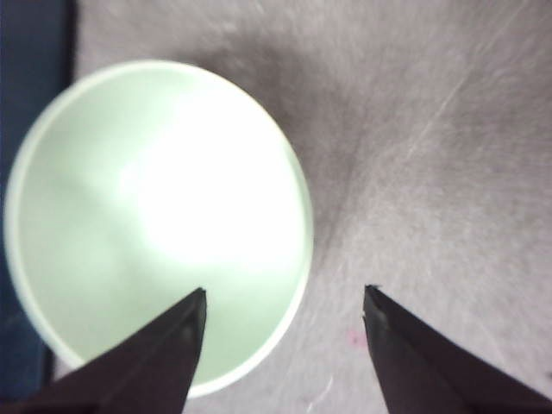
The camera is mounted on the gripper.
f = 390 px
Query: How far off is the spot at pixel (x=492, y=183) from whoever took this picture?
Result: 18.3 centimeters.
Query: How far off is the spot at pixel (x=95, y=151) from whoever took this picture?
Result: 20.3 centimeters.
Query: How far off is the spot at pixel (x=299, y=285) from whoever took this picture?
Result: 15.7 centimeters.
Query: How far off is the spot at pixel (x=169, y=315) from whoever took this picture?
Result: 10.4 centimeters.
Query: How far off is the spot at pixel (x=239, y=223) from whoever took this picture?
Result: 21.0 centimeters.
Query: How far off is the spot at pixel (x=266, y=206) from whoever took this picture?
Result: 20.0 centimeters.
